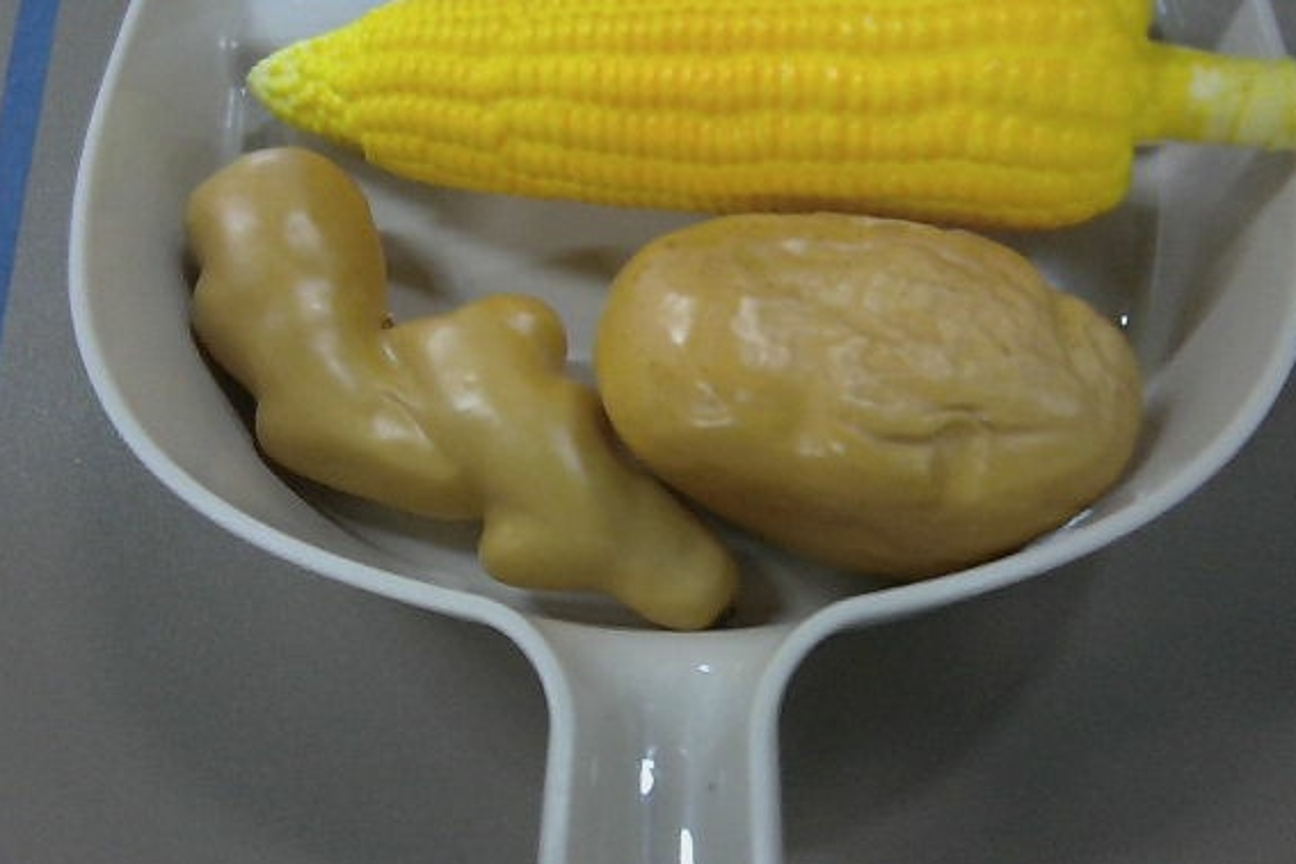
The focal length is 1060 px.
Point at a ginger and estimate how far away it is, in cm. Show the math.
Location: (449, 414)
Endpoints: (187, 234), (732, 599)
Size in the image = √((732 − 187)² + (599 − 234)²) = 656 px
True size ≈ 12.7 cm
Depth = focal length × true size / size in the image = 1060 × 12.7 / 656 = 20.5 cm
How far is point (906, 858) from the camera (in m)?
0.20
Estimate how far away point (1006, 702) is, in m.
0.21
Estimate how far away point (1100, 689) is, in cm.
20.6
